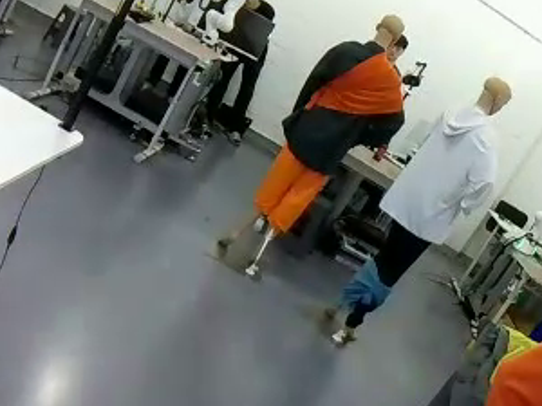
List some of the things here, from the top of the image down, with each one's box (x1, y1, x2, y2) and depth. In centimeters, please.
- black electronic device: [222, 9, 275, 60]; 472.8 cm
- mannequin: [217, 14, 405, 280]; 334.4 cm
- mannequin: [325, 78, 511, 346]; 319.5 cm

